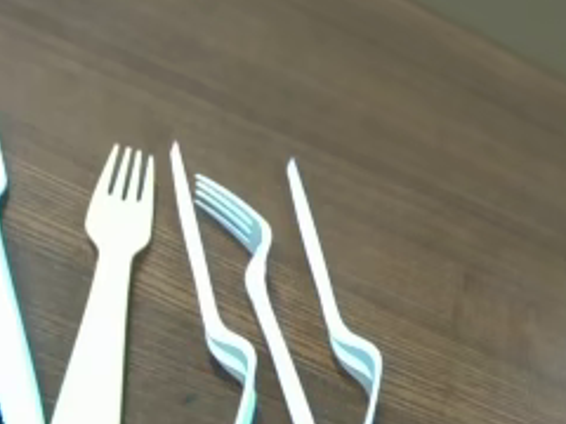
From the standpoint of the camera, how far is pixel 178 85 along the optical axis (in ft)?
1.34

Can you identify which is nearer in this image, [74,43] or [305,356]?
[305,356]

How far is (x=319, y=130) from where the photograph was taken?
42.5cm

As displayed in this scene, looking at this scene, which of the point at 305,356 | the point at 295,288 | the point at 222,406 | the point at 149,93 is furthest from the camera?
the point at 149,93

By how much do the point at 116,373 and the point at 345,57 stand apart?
0.28 m

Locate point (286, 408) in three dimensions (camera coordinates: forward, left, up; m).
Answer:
(0.294, -0.003, -0.073)

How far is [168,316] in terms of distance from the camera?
30.4 centimetres

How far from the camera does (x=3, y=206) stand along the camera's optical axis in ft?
1.03

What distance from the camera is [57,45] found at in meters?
0.39

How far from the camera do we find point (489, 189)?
44.9 cm

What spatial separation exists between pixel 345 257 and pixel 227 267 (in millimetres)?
61

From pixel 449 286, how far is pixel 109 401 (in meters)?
0.18

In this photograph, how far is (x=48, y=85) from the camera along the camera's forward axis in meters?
0.37

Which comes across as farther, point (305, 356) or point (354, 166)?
point (354, 166)

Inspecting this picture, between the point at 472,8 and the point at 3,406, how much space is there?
0.46 metres

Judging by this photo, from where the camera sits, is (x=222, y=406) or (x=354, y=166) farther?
(x=354, y=166)

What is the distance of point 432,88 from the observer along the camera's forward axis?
1.678 ft

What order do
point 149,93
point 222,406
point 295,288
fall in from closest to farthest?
point 222,406 < point 295,288 < point 149,93

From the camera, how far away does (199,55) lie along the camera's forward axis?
1.420 feet

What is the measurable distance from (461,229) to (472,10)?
0.807 ft

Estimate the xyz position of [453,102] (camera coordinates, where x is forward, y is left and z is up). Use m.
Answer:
(0.505, -0.116, 0.074)

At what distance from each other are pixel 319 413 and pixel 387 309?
2.72 inches

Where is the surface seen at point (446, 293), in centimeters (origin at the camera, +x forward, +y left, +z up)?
(37.2, -8.1, -4.0)
